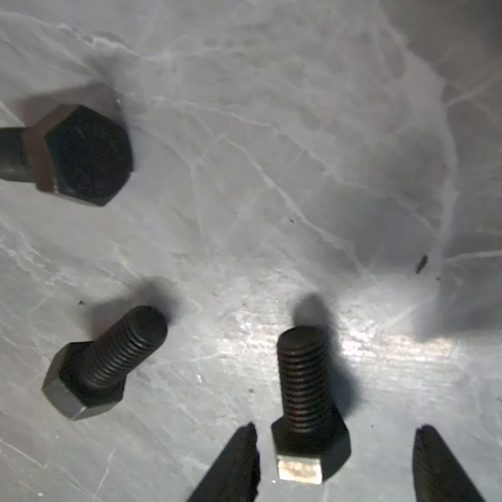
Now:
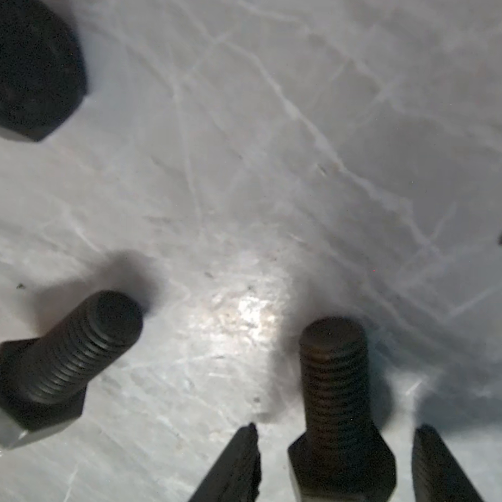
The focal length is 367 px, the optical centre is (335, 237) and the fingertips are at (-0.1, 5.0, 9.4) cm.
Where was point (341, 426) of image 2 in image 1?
[305, 406]
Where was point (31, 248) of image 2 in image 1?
[90, 275]
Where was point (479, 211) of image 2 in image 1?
[400, 250]
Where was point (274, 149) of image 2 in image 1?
[258, 207]
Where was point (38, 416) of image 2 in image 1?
[94, 397]
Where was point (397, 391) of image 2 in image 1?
[354, 384]
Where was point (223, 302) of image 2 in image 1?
[225, 314]
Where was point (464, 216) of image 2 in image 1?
[390, 253]
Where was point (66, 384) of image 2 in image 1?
[113, 373]
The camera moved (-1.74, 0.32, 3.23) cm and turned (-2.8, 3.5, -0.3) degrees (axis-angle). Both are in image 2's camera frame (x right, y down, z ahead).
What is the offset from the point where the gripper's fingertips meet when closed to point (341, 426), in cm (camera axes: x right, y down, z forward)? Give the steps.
In image 1: (305, 406)
Lens distortion: small
Corrected for the turn = (305, 406) rotated by (2.8, -3.5, 0.3) degrees = (282, 386)
Shift in x = 282 - 341 = -59 px
Pixels from centre = 282 - 335 = -53 px
Depth = (focal length × move right - pixels from centre × move ahead) / shift = (367 × (-1.74) - (-53) × 3.23) / (-59) = (-638.58 - (-171.19)) / (-59) = -467.39 / (-59) = 7.9 cm
Right of the camera ≈ 0.1 cm
Down from the camera ≈ 3.8 cm
Offset = (right, down, depth) - fingertips = (0.1, 3.8, 7.9) - (-0.1, 5.0, 9.4) = (0.2, -1.2, -1.5) cm
Is that point where the fingertips would close? maybe
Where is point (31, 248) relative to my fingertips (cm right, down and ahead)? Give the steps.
In image 1: (90, 275)
Lens distortion: small
Corrected for the turn = (90, 275) rotated by (2.8, -3.5, 0.3) degrees = (57, 257)
Shift in x = 57 - 31 = 26 px
Pixels from centre = 57 - 335 = -278 px
Depth = (focal length × move right - pixels from centre × move ahead) / shift = (367 × (-1.74) - (-278) × 3.23) / 26 = (-638.58 - (-897.94)) / 26 = 259.36 / 26 = 10.0 cm
Right of the camera = (x - centre x) × depth / focal length = (31 - 335) × 10.0 / 367 = -8.3 cm
Down from the camera = (y - centre y) × depth / focal length = (248 - 237) × 10.0 / 367 = 0.3 cm
Offset = (right, down, depth) - fingertips = (-8.3, 0.3, 10.0) - (-0.1, 5.0, 9.4) = (-8.2, -4.7, 0.6) cm
Is that point where the fingertips would close? no
